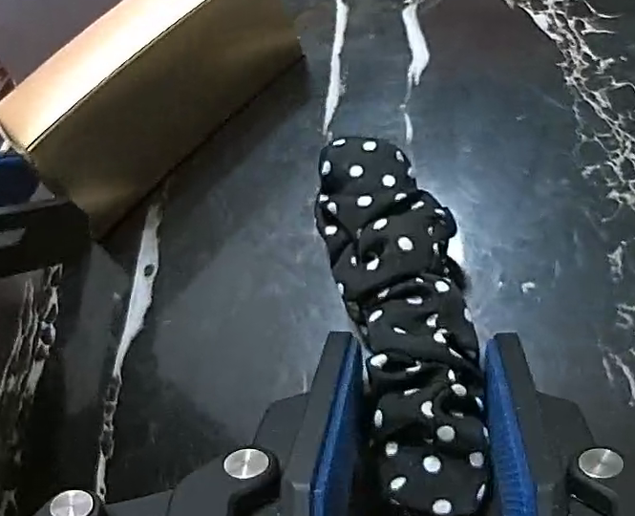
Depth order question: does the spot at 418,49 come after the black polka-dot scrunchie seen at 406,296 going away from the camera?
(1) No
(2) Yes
2
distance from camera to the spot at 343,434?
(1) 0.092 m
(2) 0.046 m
1
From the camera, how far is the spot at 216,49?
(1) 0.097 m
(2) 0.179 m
2
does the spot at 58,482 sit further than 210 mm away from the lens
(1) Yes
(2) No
2
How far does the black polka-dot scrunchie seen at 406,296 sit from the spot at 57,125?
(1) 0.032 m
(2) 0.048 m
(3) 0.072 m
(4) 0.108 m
4
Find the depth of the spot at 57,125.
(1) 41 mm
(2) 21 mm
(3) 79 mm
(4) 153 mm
4
